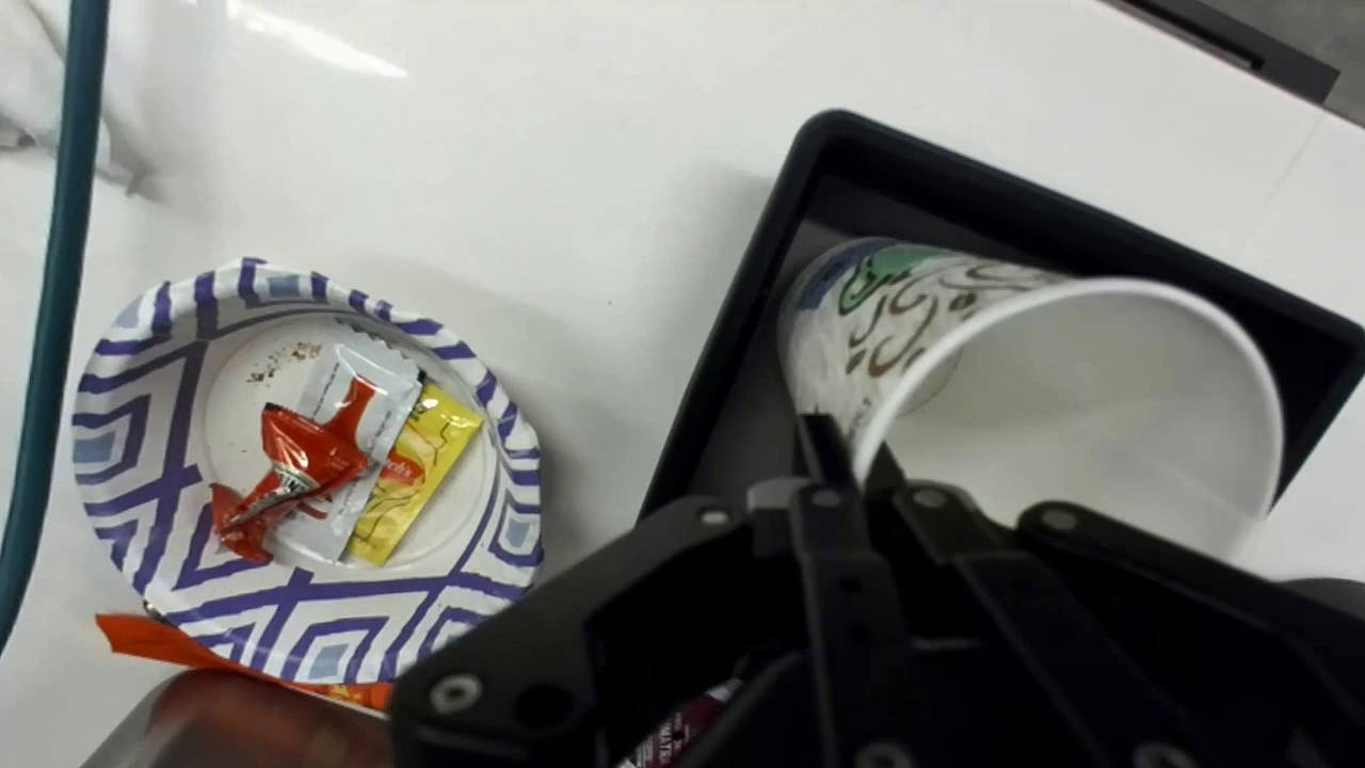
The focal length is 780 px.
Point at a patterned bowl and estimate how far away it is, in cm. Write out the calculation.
Pixel: (206, 350)
Edges: (78, 387), (534, 571)
Size in the image = √((534 - 78)² + (571 - 387)²) = 492 px
Physical size ≈ 15.0 cm
Depth = focal length · physical size / size in the image = 780 · 15.0 / 492 = 23.8 cm
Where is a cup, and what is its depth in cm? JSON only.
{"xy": [1045, 385], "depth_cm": 22.4}
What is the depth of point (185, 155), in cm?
25.5
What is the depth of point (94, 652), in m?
0.329
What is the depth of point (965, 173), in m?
0.211
